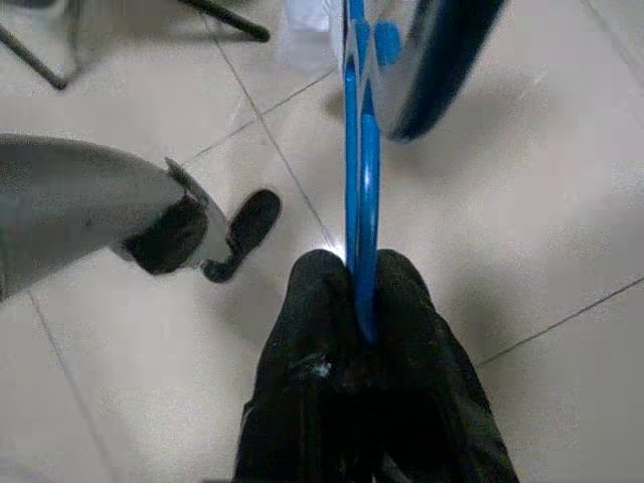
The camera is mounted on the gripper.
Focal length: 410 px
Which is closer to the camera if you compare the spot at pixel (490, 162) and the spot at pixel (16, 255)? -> The spot at pixel (16, 255)
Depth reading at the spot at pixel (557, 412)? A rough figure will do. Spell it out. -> Twenty-six inches
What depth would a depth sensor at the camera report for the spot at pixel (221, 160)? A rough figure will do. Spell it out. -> Thirty inches
